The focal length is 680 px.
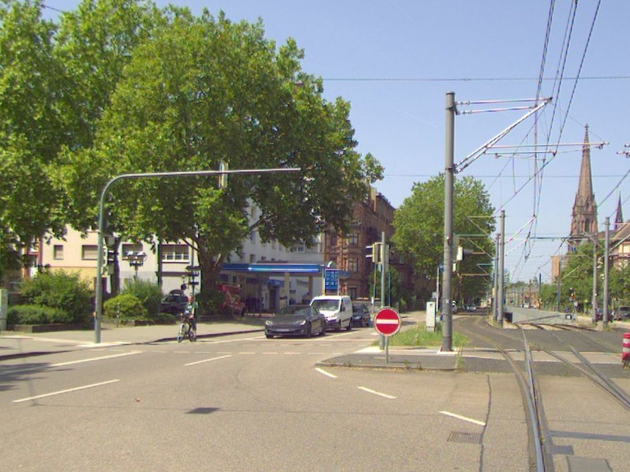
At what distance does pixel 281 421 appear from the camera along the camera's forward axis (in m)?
8.47

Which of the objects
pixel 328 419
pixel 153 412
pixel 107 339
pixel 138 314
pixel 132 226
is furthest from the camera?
pixel 132 226

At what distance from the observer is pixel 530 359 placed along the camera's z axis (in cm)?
1717

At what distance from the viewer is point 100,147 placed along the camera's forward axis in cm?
4058

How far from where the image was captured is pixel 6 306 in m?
28.0

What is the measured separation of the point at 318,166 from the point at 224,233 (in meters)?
9.13

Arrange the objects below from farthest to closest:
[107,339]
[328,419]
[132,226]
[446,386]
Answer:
1. [132,226]
2. [107,339]
3. [446,386]
4. [328,419]

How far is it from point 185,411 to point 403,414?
9.72 feet

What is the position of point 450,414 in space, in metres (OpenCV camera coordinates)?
(1.79, 2.26, 8.79)

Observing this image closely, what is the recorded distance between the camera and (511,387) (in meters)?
11.7

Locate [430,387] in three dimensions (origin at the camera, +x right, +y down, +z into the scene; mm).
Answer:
(1991, 2523, 11598)

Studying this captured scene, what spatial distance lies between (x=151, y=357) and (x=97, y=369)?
2874 mm

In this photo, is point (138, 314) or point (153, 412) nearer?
point (153, 412)

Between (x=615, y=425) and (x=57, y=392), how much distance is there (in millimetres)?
8693

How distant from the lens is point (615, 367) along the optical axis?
1517cm

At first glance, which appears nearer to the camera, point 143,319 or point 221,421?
point 221,421

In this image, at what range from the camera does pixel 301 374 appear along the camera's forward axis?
1369 cm

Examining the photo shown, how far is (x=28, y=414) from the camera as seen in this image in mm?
9210

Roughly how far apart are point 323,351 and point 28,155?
42.3 m

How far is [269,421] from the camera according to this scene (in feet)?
27.8

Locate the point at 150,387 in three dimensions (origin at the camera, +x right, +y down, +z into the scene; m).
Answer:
(-2.94, 2.59, 12.02)

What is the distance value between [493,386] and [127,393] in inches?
249

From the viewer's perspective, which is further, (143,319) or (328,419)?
(143,319)
